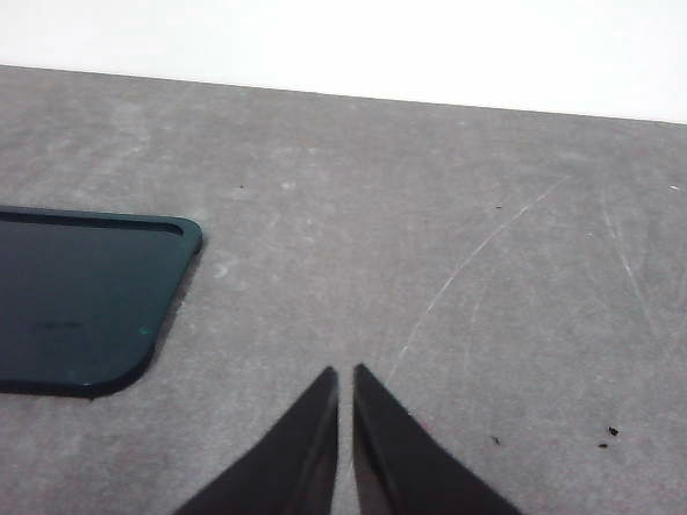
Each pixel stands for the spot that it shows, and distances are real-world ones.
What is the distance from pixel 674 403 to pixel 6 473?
1.062ft

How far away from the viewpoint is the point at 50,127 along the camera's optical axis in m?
0.519

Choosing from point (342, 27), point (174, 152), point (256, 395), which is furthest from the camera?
point (342, 27)

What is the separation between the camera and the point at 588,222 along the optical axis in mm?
448

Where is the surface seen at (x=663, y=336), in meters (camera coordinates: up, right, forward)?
(-0.049, 0.200, 0.329)

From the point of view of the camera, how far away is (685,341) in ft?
1.072

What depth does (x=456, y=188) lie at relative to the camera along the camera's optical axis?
48.2cm

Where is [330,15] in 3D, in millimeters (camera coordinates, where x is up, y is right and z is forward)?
(296, -16, 644)

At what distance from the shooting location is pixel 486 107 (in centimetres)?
69.9

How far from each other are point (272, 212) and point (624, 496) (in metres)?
0.296

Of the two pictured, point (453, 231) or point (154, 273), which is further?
point (453, 231)

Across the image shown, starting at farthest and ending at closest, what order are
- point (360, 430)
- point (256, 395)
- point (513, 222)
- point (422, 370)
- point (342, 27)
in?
point (342, 27), point (513, 222), point (422, 370), point (256, 395), point (360, 430)

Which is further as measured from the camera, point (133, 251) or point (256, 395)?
point (133, 251)

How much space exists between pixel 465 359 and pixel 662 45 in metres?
0.575

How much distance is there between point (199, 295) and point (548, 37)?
55.6 cm

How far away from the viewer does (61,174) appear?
17.27 inches

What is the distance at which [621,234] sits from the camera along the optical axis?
43.7 centimetres

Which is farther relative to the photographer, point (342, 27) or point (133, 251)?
point (342, 27)

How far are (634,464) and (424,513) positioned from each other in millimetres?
229

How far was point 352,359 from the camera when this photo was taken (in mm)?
289

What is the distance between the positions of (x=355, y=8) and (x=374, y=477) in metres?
0.647

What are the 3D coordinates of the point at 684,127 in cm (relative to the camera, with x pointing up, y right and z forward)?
(17.3, 45.3, 70.0)

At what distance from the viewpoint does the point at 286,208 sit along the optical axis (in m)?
0.426
